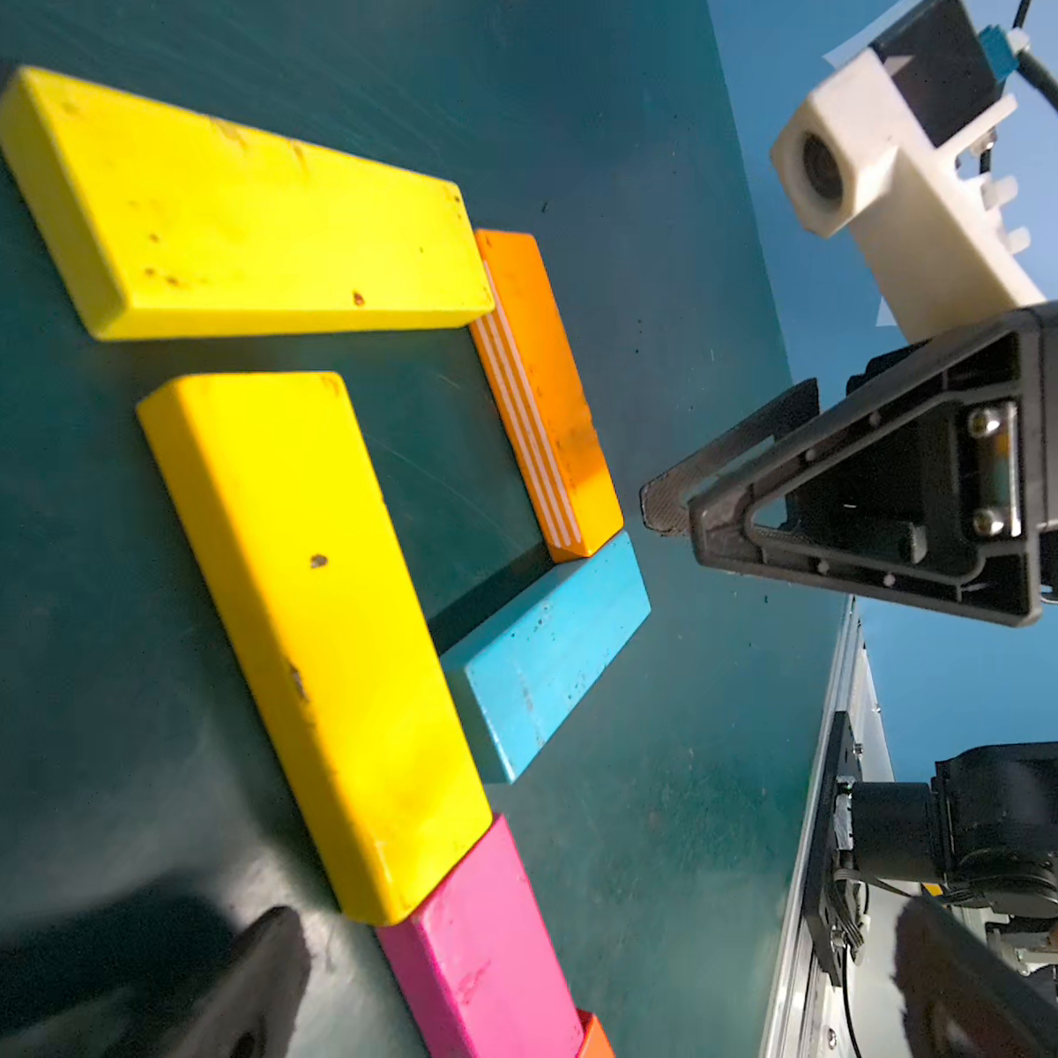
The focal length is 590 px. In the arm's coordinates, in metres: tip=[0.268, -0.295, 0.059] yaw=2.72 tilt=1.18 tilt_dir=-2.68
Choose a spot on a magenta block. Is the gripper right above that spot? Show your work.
Magenta block: at (473, 960)
Going straight down, the gripper lands at: (449, 880)
Offset right in the picture ≈ 0.008 m
Offset up in the picture ≈ -0.014 m
Picture right, in the arm's axes = (cos(yaw), sin(yaw)) = (cos(2.72), sin(2.72)) = (-0.912, 0.409)
Picture up, in the arm's axes = (-sin(yaw), cos(yaw)) = (-0.409, -0.912)
Move = offset right × picture right + offset up × picture up = 0.008 × (-0.912, 0.409) + (-0.014) × (-0.409, -0.912) = (-0.002, 0.016) m
Target = tip + move = (0.268, -0.295) + (-0.002, 0.016) = (0.266, -0.279) m
Length of the move = √((-0.002)² + 0.016²) = 0.016 m
Lined up (within 0.02 m)? 0.016 < 0.02, so yes
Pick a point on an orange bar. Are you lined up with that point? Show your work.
Orange bar: at (525, 358)
Going straight down, the gripper lands at: (449, 880)
Offset right in the picture ≈ 0.011 m
Offset up in the picture ≈ 0.115 m
Picture right, in the arm's axes = (cos(yaw), sin(yaw)) = (cos(2.72), sin(2.72)) = (-0.912, 0.409)
Picture up, in the arm's axes = (-sin(yaw), cos(yaw)) = (-0.409, -0.912)
Move = offset right × picture right + offset up × picture up = 0.011 × (-0.912, 0.409) + 0.115 × (-0.409, -0.912) = (-0.057, -0.100) m
Target = tip + move = (0.268, -0.295) + (-0.057, -0.100) = (0.211, -0.395) m
Length of the move = √((-0.057)² + (-0.100)²) = 0.115 m
Lined up (within 0.02 m)? 0.115 ≥ 0.02, so no
